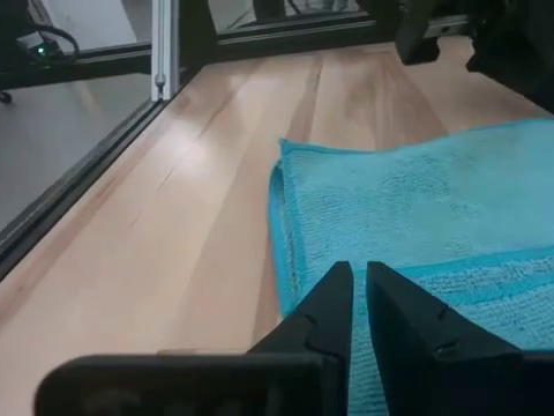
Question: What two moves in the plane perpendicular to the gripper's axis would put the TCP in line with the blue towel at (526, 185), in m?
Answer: 0.089 meters right, 0.003 meters up

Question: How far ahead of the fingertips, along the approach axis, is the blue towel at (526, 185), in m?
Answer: Roughly 0.079 meters

